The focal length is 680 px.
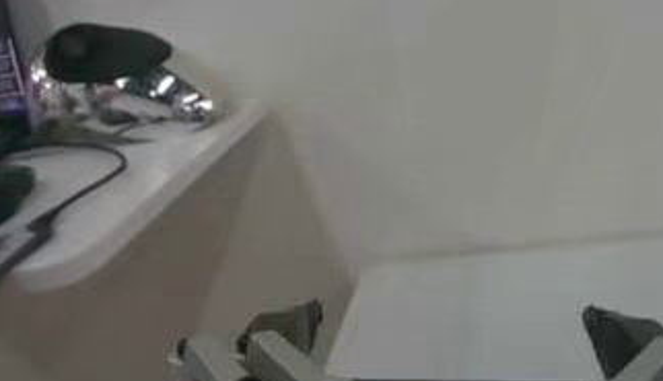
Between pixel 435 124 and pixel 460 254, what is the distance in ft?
0.497

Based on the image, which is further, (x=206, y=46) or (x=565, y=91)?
(x=206, y=46)

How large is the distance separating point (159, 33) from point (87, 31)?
0.236ft

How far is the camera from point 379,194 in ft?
2.444

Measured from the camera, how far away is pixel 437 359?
58.9cm

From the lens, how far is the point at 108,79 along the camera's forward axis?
685mm

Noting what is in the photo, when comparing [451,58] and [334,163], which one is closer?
[451,58]

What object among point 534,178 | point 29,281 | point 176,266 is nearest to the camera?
point 29,281

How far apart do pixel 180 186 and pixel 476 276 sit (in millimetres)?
311

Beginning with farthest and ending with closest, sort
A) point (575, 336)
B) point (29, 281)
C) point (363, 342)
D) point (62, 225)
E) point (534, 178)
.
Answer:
1. point (534, 178)
2. point (363, 342)
3. point (575, 336)
4. point (62, 225)
5. point (29, 281)

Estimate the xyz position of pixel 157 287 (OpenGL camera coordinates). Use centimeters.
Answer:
(-20.8, -11.7, -87.4)

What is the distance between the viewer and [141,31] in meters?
0.700

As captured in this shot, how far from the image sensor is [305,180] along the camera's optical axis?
76.2cm

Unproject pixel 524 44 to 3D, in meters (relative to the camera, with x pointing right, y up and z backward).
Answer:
(0.189, 0.143, -0.638)

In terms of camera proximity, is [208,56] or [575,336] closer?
[575,336]

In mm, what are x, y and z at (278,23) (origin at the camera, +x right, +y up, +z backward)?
(-51, 170, -697)

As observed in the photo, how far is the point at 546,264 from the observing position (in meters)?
0.677

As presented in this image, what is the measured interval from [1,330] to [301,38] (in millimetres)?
590

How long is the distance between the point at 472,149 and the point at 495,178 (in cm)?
4.0

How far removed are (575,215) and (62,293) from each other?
643 millimetres

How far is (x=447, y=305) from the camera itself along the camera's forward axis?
2.163 ft

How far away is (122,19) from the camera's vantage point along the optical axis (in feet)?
2.437

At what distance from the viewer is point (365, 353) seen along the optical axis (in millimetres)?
625
